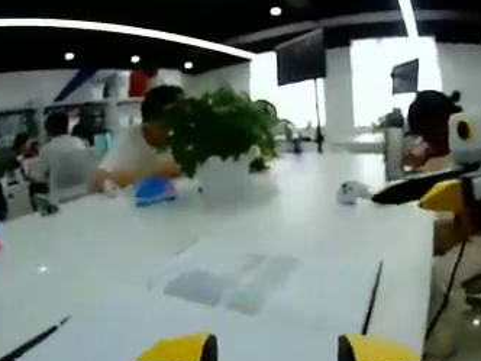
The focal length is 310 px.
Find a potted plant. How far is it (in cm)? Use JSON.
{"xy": [218, 129], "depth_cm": 73.4}
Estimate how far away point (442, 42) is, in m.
4.230
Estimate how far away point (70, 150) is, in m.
1.927
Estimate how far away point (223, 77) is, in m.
6.095
